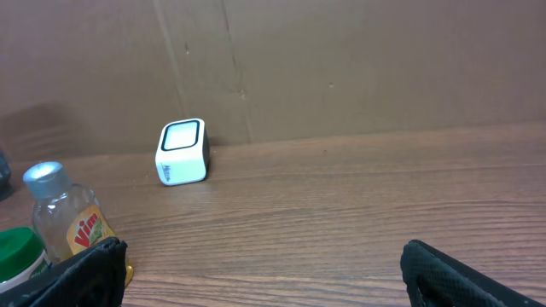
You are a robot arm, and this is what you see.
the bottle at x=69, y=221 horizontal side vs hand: left
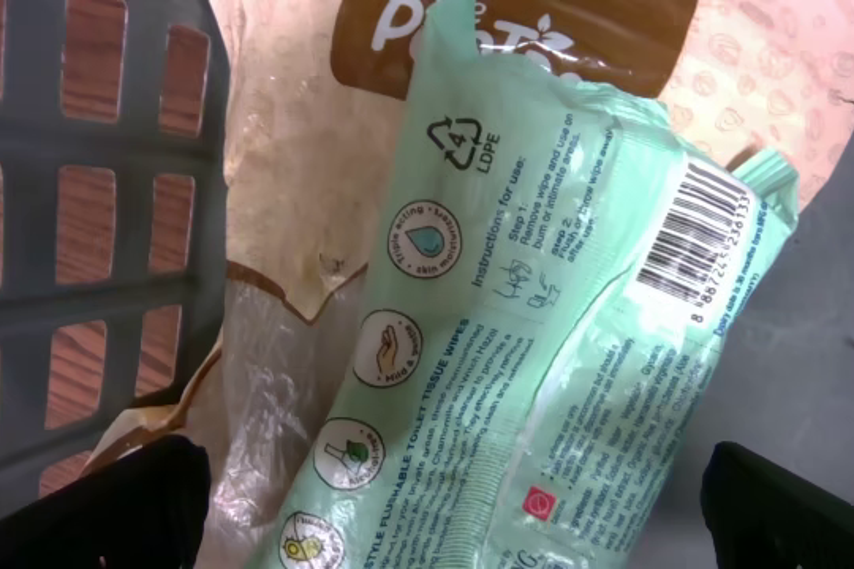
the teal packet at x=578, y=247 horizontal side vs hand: right
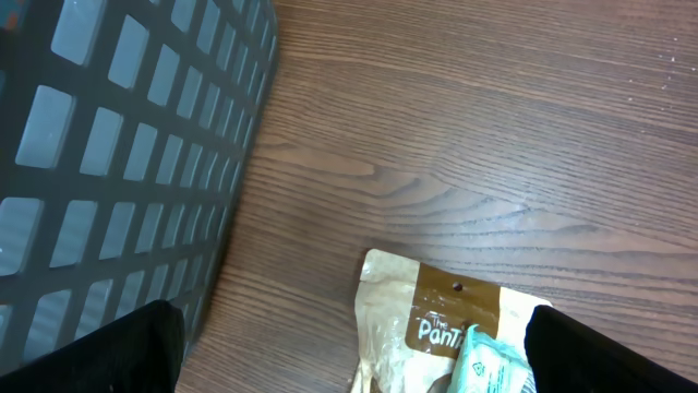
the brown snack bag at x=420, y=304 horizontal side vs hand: right
